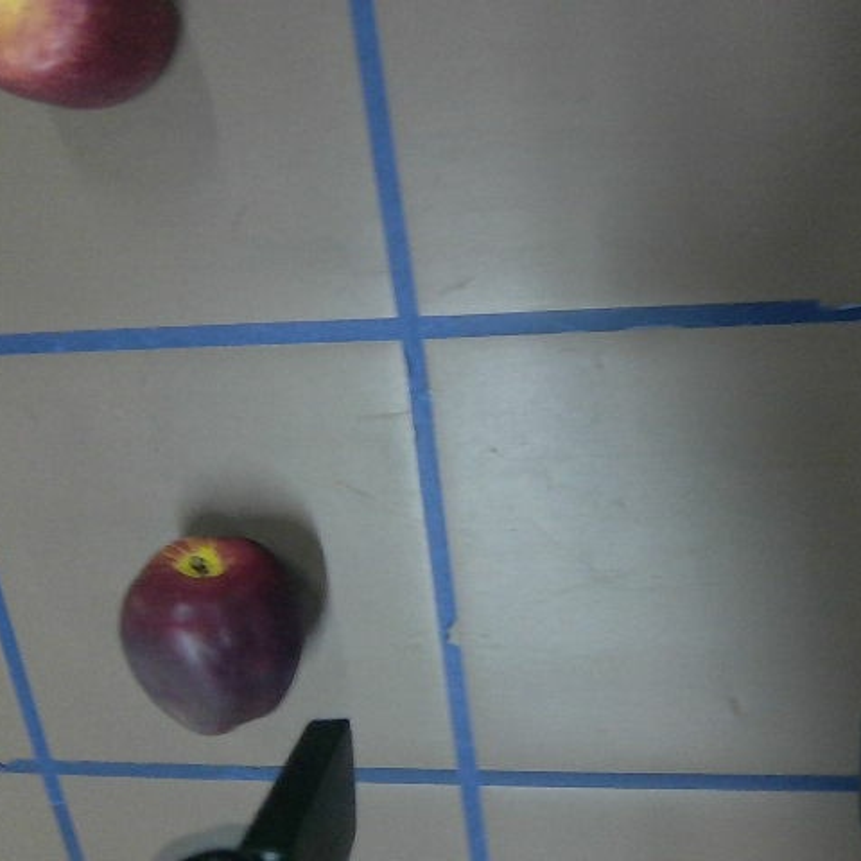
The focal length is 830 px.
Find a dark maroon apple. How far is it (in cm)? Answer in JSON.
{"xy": [212, 619], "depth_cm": 34.2}
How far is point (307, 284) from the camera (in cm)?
35.3
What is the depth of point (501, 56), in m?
0.32
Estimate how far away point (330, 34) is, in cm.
32.1
